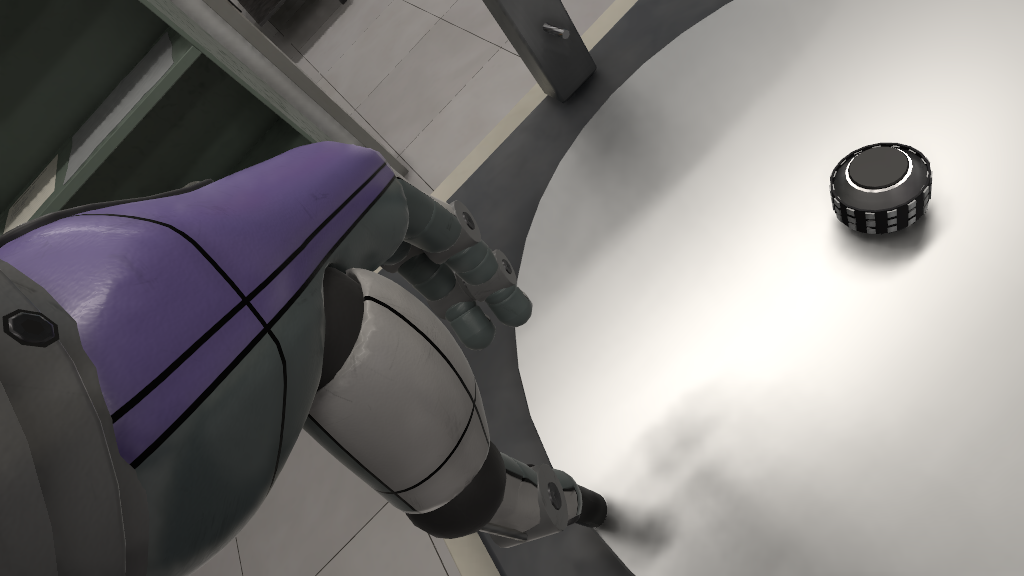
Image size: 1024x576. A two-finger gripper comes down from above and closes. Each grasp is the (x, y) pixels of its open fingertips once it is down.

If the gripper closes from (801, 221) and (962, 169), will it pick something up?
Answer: Yes

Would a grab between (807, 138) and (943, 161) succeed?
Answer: No

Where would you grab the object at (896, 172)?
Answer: [[805, 206], [962, 188]]

